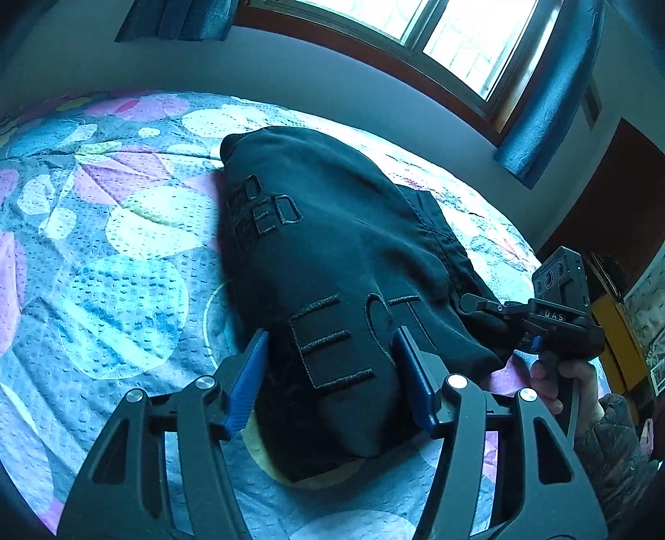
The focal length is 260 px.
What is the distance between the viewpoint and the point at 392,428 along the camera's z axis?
84mm

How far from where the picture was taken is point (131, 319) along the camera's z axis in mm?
118

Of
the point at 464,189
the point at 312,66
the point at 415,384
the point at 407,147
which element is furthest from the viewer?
the point at 407,147

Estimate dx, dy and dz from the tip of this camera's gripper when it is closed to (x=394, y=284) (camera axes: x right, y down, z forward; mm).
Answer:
(39, -26, 24)

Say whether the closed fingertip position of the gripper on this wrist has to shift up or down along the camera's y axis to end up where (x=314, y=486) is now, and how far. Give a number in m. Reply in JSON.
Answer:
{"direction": "down", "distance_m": 0.078}

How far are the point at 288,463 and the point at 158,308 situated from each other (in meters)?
0.117

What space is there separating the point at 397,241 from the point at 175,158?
26.5cm

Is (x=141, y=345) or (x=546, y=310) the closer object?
(x=141, y=345)

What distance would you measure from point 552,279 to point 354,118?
0.708 meters

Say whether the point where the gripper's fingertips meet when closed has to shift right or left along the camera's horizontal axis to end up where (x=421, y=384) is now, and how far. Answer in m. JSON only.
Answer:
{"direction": "right", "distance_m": 0.031}

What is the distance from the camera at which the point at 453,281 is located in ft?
0.780

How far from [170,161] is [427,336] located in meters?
0.309

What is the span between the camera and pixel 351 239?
145mm

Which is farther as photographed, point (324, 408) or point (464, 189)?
point (464, 189)

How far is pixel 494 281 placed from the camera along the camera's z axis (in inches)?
14.21

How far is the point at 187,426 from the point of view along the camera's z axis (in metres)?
0.053

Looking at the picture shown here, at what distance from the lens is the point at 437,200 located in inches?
19.10

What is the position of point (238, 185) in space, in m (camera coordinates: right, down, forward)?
(-0.075, -0.068, 0.191)

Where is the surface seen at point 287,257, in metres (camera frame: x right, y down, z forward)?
(-0.022, -0.006, 0.128)

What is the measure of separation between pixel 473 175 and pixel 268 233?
1.192 metres

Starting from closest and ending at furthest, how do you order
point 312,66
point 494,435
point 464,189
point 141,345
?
point 141,345, point 494,435, point 312,66, point 464,189

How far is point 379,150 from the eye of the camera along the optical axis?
1.695 ft

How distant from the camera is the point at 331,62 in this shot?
0.559 metres

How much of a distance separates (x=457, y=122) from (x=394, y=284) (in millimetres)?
984

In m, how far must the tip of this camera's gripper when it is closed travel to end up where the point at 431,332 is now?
0.063

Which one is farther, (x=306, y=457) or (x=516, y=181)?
(x=516, y=181)

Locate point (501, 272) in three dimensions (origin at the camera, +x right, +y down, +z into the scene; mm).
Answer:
(313, 6, 398)
